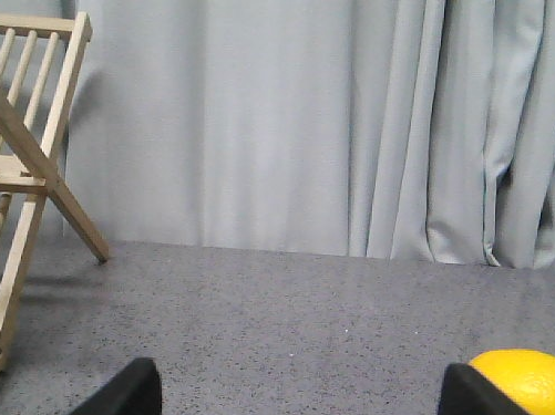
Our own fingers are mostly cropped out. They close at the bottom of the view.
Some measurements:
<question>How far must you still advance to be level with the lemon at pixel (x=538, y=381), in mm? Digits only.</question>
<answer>202</answer>
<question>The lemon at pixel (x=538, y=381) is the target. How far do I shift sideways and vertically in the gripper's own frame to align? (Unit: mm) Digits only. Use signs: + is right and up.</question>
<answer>[+154, -136]</answer>
